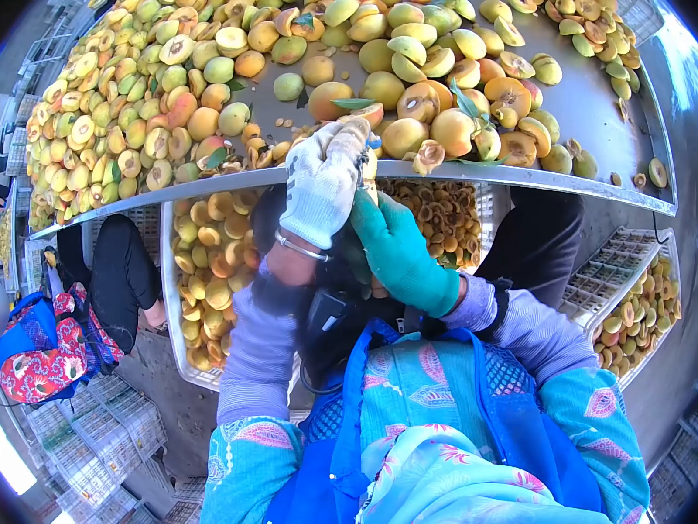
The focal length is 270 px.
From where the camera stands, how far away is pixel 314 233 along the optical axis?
220 millimetres

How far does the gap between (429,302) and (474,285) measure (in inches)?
1.93

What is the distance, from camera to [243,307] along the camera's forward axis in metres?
0.25

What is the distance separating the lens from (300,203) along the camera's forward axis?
0.21m

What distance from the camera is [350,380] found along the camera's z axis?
0.19m

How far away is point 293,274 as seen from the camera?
9.45 inches

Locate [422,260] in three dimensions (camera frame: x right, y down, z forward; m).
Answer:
(0.062, -0.002, 0.222)

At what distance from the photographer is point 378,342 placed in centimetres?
32.7

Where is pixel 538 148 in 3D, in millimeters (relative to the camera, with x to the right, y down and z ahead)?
(259, -157, 275)

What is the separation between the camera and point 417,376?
0.767 feet

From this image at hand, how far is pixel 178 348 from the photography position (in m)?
0.60

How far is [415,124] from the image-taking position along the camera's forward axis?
27.5 centimetres

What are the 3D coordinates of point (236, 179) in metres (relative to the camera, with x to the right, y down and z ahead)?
(-0.162, -0.118, 0.348)

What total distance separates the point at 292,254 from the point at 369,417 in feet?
0.52
